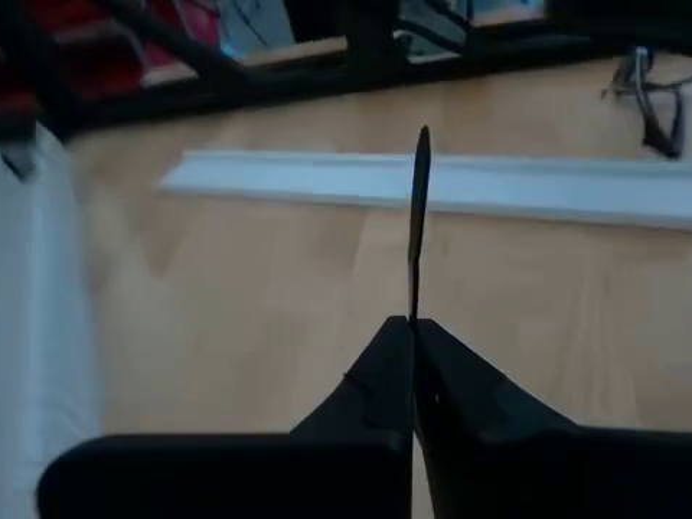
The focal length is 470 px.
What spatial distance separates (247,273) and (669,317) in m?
0.23

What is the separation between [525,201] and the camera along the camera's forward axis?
275 millimetres

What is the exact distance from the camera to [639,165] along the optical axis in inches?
10.71

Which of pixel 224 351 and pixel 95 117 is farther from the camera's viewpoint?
pixel 95 117

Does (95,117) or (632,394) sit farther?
(95,117)

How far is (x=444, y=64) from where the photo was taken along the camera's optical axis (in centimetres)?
43.1

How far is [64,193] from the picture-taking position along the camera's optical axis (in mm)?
417

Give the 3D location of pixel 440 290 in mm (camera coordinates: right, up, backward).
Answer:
(50, -16, -247)

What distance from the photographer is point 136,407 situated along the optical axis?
0.779ft

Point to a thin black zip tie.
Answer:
[420, 216]

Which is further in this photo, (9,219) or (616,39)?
(9,219)

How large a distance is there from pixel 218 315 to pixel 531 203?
0.20 meters

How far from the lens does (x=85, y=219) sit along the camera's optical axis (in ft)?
1.31

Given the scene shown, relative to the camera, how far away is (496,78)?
0.42m

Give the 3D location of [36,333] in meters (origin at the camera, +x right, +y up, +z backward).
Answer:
(-0.149, -0.036, -0.228)

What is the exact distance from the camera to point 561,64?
40.7cm

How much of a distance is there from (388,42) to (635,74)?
0.676 ft

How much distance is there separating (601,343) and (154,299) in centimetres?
25.2
